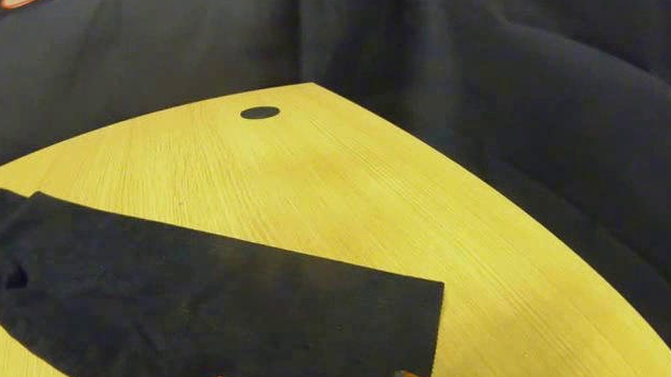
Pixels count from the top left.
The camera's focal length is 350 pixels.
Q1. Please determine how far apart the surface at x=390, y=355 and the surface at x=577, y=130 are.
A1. 59.0 cm

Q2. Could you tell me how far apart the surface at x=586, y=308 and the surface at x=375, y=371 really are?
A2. 15.7 cm

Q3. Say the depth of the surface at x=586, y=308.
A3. 17.9 cm

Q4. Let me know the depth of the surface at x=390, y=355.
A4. 15.2 cm

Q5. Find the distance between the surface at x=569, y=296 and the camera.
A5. 18.8 cm

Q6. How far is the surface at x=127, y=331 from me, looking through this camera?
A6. 15.3 cm

